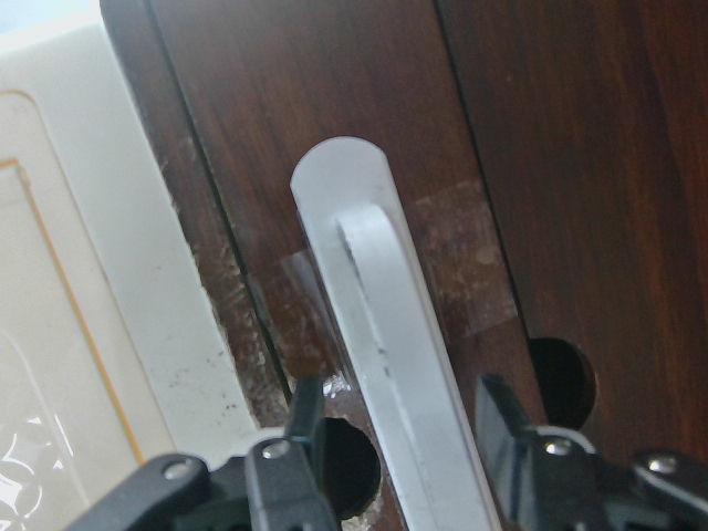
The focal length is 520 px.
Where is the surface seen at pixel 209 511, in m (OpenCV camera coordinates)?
(-0.029, 0.047, 0.099)

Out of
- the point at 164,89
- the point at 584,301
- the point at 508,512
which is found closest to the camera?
the point at 508,512

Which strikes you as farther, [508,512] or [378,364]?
[378,364]

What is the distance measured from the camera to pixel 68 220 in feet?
0.509

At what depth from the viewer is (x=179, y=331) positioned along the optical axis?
0.530 feet

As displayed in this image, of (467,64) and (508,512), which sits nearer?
(508,512)

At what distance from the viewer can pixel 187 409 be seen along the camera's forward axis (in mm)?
165

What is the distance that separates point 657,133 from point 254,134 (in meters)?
0.126

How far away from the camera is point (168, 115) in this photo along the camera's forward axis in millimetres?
148

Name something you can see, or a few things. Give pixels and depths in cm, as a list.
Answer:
- white handle (365, 278): 12.5 cm
- drawer (278, 99): 15.1 cm

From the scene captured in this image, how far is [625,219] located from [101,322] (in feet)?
0.555

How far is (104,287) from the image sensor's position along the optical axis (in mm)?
159

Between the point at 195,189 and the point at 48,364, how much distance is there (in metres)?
0.073

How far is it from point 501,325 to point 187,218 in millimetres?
103

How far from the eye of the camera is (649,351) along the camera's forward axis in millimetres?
174

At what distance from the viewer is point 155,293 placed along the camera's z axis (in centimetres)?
15.9

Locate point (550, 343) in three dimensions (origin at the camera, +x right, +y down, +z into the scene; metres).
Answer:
(0.062, 0.026, 0.172)

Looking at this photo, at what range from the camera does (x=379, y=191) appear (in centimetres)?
15.3
